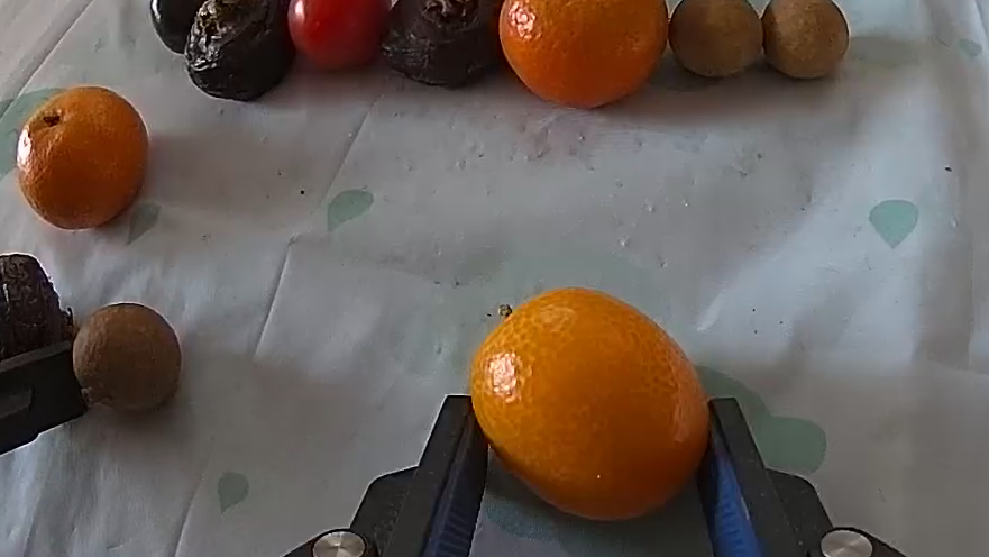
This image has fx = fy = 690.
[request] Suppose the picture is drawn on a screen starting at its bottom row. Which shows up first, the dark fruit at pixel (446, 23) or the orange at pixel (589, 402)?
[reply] the orange
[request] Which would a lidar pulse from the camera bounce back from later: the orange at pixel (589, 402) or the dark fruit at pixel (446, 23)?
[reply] the dark fruit
